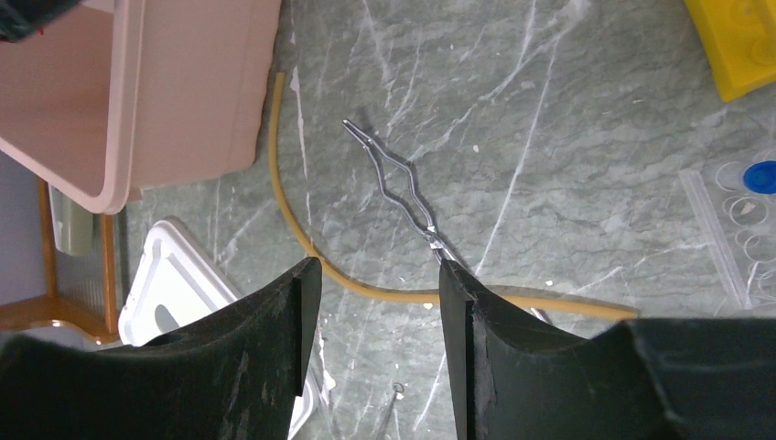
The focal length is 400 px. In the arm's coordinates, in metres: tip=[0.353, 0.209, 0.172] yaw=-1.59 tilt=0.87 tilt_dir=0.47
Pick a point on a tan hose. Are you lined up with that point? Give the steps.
Tan hose: pixel (362, 289)
Where the gripper would land if it went straight down: (495, 218)
Gap right in the image ≈ -0.115 m
Gap up in the image ≈ -0.069 m
Image right, in the arm's axes = (cos(yaw), sin(yaw)) = (cos(-1.59), sin(-1.59)) = (-0.019, -1.000)
Image up, in the arm's axes = (-sin(yaw), cos(yaw)) = (1.000, -0.019)
Move = gap right * image right + gap up * image up = -0.115 * (-0.019, -1.000) + (-0.069) * (1.000, -0.019) = (-0.067, 0.116) m
Goal = tip + move = (0.353, 0.209) + (-0.067, 0.116) = (0.286, 0.325) m
Length of the move = sqrt((-0.067)^2 + 0.116^2) = 0.134 m
Lined up (within 0.02 m)? 0.134 >= 0.02, so no
